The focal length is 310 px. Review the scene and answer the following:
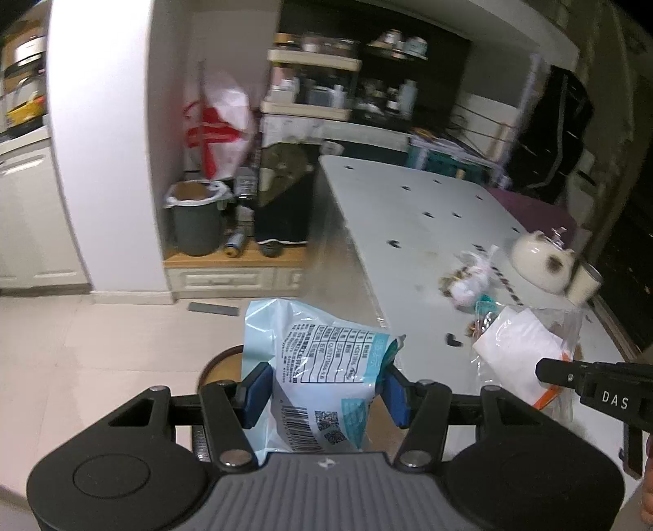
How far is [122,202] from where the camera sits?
0.911m

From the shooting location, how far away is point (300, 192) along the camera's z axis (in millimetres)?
1159

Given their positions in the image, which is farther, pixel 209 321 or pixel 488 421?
pixel 209 321

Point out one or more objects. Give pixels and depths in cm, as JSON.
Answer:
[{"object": "pale blue snack packet", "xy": [323, 368], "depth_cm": 13.4}]

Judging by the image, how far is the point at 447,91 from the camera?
120.4 centimetres

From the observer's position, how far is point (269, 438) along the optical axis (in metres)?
0.143

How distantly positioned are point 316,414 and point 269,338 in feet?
0.149

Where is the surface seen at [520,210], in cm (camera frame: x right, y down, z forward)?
(82.2, -37.0, 106.6)

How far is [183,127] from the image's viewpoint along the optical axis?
1.157 m

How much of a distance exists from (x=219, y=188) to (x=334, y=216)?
0.667m

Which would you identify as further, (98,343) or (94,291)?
(94,291)

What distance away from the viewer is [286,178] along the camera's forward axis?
1.106 meters

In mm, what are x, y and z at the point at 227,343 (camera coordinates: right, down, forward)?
(-414, 190, 1214)

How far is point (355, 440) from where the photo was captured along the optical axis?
13.8 cm

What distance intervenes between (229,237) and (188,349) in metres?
0.499

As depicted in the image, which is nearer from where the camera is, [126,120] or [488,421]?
[488,421]

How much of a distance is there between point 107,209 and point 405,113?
3.988 ft

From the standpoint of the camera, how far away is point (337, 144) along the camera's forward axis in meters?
1.039
